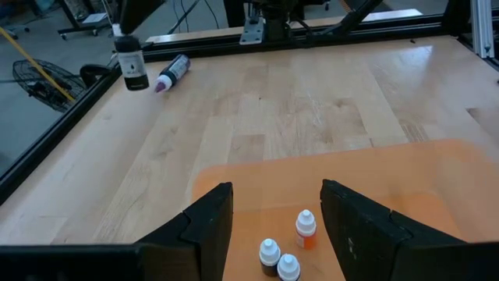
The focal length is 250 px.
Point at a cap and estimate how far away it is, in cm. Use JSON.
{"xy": [288, 265], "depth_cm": 19.3}
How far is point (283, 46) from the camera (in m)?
0.56
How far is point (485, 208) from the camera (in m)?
0.24
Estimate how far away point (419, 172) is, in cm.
25.0
